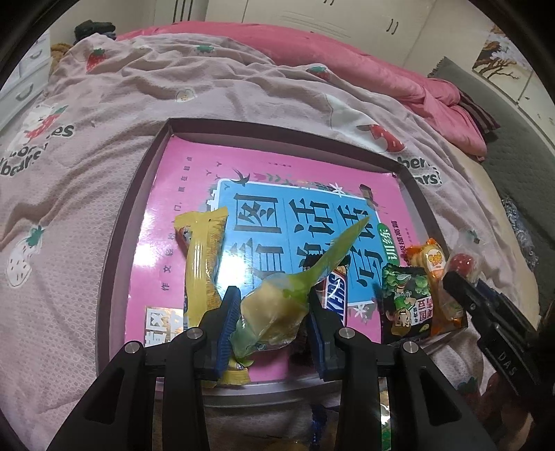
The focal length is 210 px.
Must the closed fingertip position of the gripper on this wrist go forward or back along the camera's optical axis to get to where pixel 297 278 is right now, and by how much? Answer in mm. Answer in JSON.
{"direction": "back", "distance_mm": 27}

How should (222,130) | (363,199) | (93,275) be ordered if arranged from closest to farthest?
(93,275)
(222,130)
(363,199)

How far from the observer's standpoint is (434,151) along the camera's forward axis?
0.368 metres

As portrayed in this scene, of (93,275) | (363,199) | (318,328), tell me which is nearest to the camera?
(318,328)

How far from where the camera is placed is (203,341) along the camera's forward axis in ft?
0.235

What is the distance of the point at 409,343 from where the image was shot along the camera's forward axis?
0.064m

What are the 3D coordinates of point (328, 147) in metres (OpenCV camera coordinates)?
(0.064, -0.105, 0.227)

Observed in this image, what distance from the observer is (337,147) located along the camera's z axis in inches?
8.93

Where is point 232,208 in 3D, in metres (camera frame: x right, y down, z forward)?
(-0.033, -0.024, 0.172)

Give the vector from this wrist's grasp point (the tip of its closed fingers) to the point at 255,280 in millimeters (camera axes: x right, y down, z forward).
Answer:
(-12, -5, 15)

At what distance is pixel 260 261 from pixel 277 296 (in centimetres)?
5.6

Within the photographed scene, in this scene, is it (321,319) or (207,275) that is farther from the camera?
(207,275)

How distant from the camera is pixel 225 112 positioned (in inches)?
9.41

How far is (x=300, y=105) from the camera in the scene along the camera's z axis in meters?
0.289

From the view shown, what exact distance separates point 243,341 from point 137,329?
0.070 metres

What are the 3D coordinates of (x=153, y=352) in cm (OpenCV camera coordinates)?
(-4.7, 4.5, 6.6)

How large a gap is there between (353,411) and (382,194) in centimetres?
24.7

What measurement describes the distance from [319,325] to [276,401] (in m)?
0.049

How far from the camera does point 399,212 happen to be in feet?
0.746

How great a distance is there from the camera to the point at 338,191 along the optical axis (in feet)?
0.709

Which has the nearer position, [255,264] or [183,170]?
[255,264]

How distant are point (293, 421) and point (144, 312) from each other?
12.2 centimetres

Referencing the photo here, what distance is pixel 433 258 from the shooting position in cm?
17.1

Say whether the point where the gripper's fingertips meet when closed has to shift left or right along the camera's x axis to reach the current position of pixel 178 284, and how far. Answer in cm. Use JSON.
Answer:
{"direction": "left", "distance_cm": 6.2}

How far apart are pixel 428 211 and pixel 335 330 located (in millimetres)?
225

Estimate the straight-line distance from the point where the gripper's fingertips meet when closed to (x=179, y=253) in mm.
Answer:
71

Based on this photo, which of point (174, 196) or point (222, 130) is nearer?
point (174, 196)
